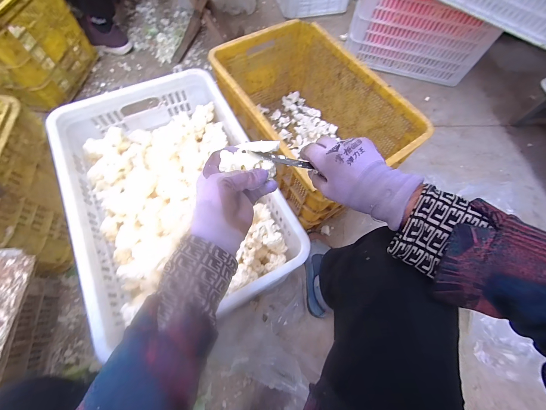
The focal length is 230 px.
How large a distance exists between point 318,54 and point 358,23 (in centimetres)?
41.1

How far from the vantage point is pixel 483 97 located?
43.64 inches

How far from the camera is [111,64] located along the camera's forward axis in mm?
1036

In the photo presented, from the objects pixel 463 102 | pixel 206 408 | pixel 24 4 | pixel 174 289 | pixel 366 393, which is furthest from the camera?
pixel 463 102

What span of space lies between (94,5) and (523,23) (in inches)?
61.68

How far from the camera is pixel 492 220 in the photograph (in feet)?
0.69

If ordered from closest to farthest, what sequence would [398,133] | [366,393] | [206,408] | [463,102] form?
[366,393] → [206,408] → [398,133] → [463,102]

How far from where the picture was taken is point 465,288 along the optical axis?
8.63 inches

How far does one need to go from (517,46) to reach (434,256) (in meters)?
1.62

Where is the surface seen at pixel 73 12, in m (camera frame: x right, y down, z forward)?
(-0.813, -0.781, 0.946)

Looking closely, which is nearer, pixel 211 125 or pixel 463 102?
pixel 211 125

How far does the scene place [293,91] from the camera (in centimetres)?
95.7

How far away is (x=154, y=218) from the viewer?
0.45m

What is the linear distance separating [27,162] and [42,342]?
43.9 cm

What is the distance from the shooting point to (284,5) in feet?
4.10

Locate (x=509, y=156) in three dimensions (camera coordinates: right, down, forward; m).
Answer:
(0.976, -0.201, 0.958)

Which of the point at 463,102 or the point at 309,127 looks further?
the point at 463,102

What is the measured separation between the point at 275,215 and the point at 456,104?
1.10m

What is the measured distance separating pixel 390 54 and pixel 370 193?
1128mm

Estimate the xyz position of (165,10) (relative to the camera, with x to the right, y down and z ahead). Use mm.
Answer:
(-589, -1065, 1277)

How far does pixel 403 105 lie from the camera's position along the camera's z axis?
60.0 cm

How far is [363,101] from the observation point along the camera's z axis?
696 millimetres

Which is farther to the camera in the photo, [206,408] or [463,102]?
[463,102]
